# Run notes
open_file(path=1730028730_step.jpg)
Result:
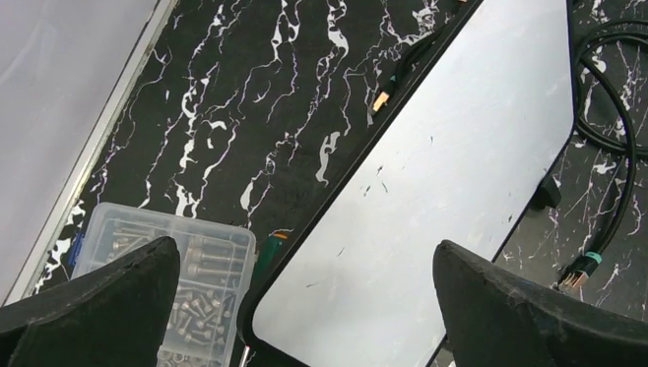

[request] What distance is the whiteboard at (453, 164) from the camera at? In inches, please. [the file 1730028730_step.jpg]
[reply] 10.0 inches.
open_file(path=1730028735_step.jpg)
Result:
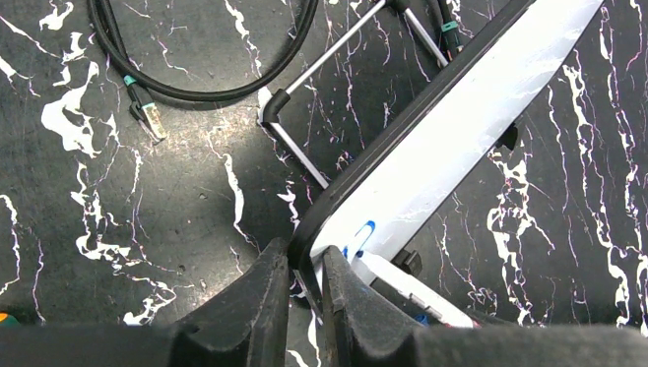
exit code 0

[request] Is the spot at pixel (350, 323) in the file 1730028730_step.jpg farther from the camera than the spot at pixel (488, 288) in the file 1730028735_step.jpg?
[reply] No.
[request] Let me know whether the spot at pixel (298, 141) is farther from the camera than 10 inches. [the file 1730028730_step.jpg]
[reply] Yes.
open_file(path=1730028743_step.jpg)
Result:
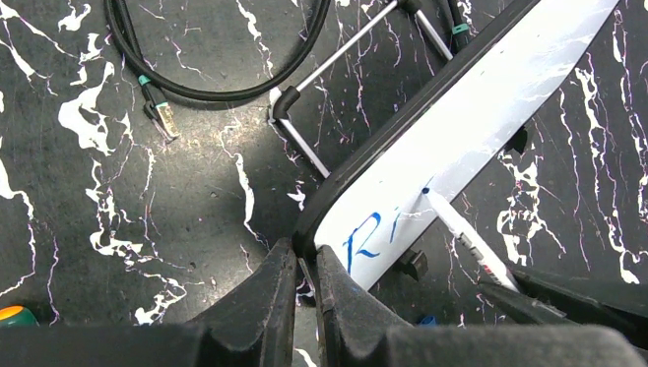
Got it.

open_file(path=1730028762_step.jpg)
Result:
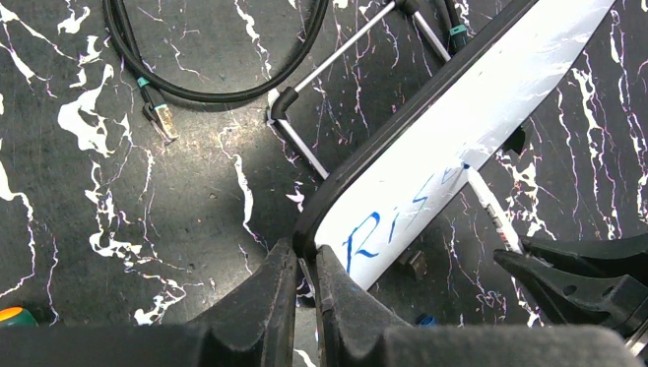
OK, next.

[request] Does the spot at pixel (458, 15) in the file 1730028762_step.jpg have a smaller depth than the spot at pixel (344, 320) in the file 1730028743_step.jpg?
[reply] No.
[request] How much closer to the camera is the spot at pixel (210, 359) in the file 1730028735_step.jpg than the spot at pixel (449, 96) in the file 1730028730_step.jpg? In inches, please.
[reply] 7.3 inches.
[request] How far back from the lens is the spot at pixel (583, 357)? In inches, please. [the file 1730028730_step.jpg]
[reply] 2.7 inches.
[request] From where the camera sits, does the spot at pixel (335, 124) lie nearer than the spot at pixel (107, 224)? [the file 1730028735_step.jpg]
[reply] No.
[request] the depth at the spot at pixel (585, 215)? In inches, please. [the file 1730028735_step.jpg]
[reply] 17.1 inches.
